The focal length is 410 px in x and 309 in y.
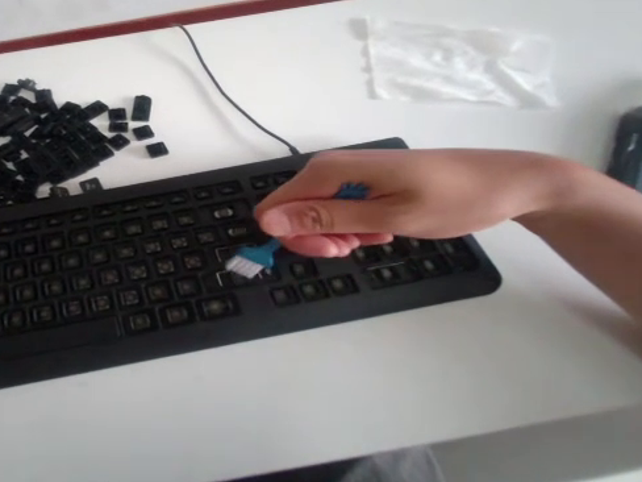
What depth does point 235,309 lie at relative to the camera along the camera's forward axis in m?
0.28

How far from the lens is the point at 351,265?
31.2cm

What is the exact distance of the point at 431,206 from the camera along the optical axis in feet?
0.74

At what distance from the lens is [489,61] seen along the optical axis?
413 mm

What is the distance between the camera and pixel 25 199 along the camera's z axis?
0.26 meters

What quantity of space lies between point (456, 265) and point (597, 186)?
0.374 feet

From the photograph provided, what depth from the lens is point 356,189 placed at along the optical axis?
0.736 ft

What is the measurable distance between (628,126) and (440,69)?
13.6cm

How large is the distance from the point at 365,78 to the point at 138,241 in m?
0.28

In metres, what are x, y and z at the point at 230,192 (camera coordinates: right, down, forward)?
(-0.060, -0.042, 0.297)

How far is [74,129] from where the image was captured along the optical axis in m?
0.29

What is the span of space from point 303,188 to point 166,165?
0.13 m

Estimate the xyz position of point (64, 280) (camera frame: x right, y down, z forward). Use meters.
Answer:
(-0.162, 0.042, 0.250)

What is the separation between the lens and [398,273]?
0.32 metres

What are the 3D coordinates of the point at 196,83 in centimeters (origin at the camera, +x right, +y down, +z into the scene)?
(-9.7, -17.9, 32.8)

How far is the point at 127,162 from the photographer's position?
29.1 cm

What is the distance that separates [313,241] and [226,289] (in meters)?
0.08

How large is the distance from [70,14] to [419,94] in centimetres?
104.1
